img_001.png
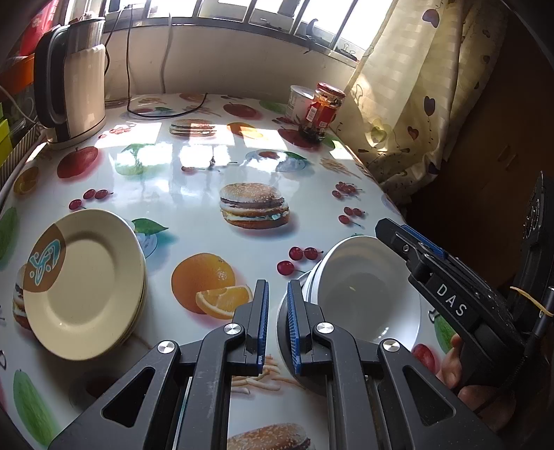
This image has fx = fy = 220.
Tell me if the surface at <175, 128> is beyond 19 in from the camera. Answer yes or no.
No
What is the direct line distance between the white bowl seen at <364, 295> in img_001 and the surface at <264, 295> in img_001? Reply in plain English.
The Euclidean distance from the white bowl seen at <364, 295> in img_001 to the surface at <264, 295> in img_001 measures 3.6 in.
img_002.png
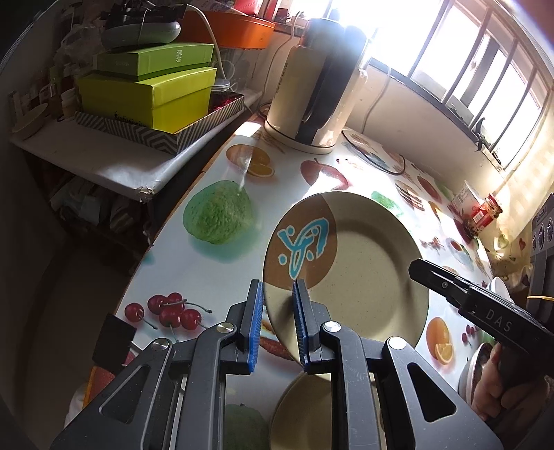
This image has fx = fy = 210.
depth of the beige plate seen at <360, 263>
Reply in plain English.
The beige plate seen at <360, 263> has a depth from the camera of 6.0 in.
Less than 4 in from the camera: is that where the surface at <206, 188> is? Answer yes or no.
No
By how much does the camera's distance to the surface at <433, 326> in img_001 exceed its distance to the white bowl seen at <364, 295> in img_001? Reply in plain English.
The range offset of the surface at <433, 326> in img_001 beyond the white bowl seen at <364, 295> in img_001 is 3.6 in.
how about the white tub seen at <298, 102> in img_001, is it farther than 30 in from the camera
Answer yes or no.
No
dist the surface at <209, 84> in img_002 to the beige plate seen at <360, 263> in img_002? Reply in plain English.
The segment joining the surface at <209, 84> in img_002 and the beige plate seen at <360, 263> in img_002 has a length of 14.2 in.
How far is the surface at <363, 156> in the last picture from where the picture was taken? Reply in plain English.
From the lens, the surface at <363, 156> in the last picture is about 16.6 in away.
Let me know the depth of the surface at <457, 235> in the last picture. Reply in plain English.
The surface at <457, 235> in the last picture is at a depth of 14.9 in.
